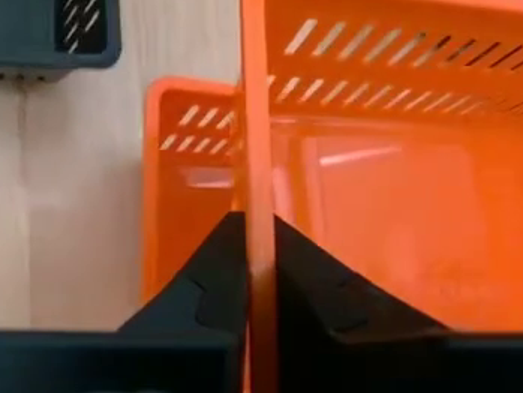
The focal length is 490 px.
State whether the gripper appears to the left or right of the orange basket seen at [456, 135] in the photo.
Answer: left
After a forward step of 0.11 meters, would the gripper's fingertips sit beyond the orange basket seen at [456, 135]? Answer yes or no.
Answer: Yes
